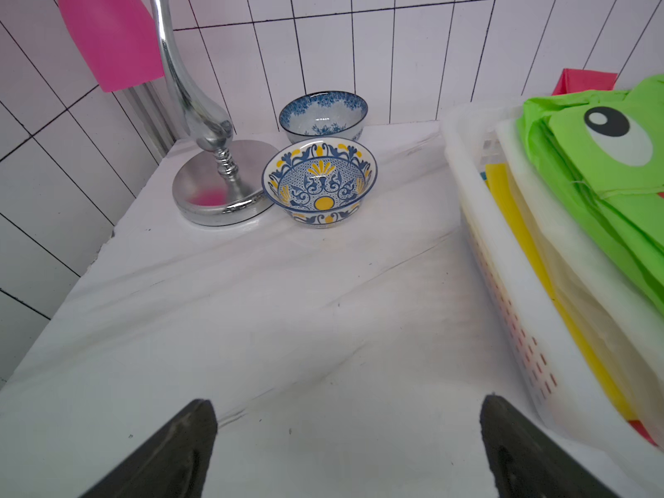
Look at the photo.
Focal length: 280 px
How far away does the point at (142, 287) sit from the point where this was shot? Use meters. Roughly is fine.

0.28 metres.

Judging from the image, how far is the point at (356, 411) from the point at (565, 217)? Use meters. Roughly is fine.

Around 0.19 metres.

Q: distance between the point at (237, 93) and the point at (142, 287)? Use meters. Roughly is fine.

Estimated: 0.29 metres.

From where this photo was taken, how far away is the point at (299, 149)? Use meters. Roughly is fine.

About 0.33 metres.

